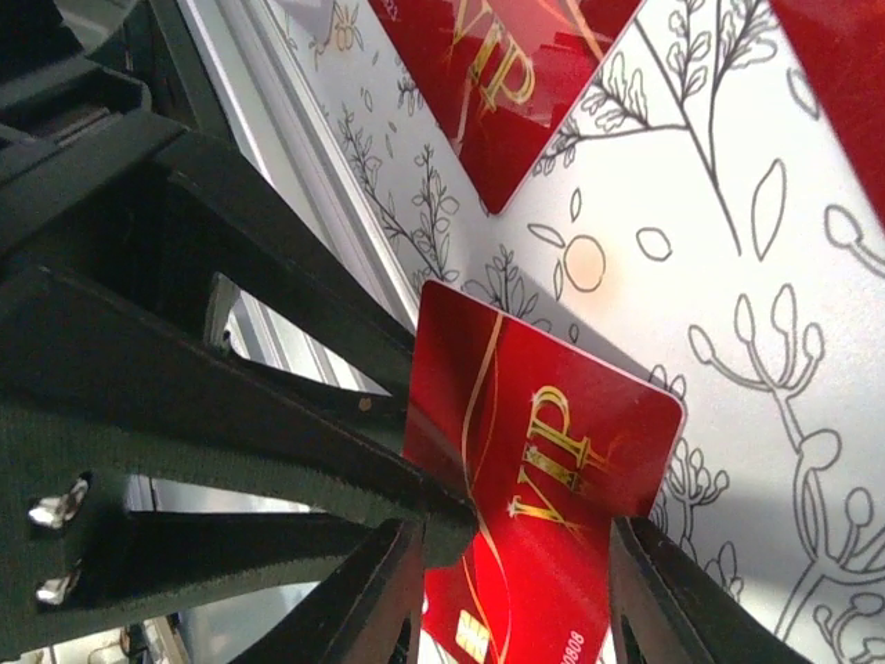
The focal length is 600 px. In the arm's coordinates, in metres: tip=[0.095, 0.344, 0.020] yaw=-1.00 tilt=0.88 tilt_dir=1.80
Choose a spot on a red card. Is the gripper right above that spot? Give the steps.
Red card: pixel (539, 428)
Spot straight below the gripper: (571, 526)
Error right in the picture ≈ -0.006 m
Error up in the picture ≈ 0.017 m
Picture right, in the arm's axes = (cos(yaw), sin(yaw)) = (cos(-1.00), sin(-1.00)) = (0.540, -0.841)
Picture up, in the arm's axes = (-sin(yaw), cos(yaw)) = (0.841, 0.540)
Move = error right × picture right + error up × picture up = -0.006 × (0.540, -0.841) + 0.017 × (0.841, 0.540) = (0.011, 0.014) m
Target = tip + move = (0.095, 0.344) + (0.011, 0.014) = (0.106, 0.358) m
Length of the move = √(0.011² + 0.014²) = 0.018 m
Lined up (within 0.02 m)? 0.018 < 0.02, so yes
